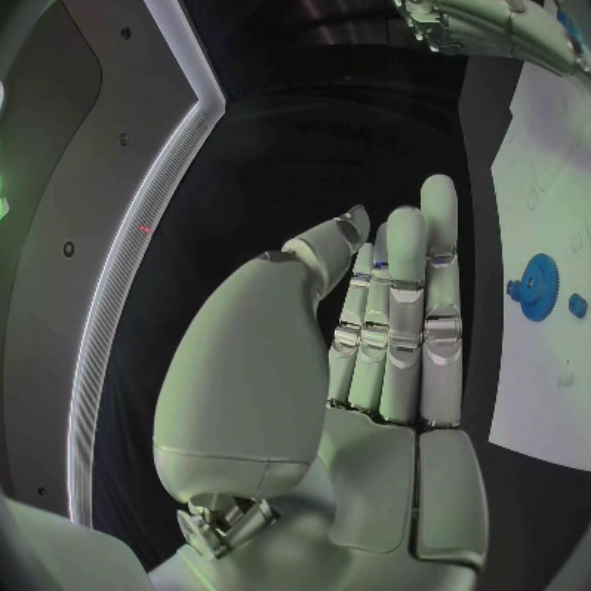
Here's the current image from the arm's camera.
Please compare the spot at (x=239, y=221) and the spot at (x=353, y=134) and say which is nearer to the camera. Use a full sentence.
Depth-wise, of the spot at (x=239, y=221) and the spot at (x=353, y=134), the nearer is the spot at (x=353, y=134).
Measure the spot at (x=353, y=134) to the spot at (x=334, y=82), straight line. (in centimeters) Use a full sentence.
The Euclidean distance from the spot at (x=353, y=134) to the spot at (x=334, y=82) measures 57.7 cm.
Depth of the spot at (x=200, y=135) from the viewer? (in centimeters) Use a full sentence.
The camera is separated from the spot at (x=200, y=135) by 161.9 cm.
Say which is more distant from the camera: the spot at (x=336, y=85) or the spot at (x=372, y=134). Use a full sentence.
Of the spot at (x=336, y=85) and the spot at (x=372, y=134), the more remote from the camera is the spot at (x=336, y=85).
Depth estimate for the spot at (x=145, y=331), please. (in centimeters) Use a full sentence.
The spot at (x=145, y=331) has a depth from the camera of 109.2 cm.
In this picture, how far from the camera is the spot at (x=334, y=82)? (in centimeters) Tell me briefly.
The depth at the spot at (x=334, y=82) is 101.4 cm.
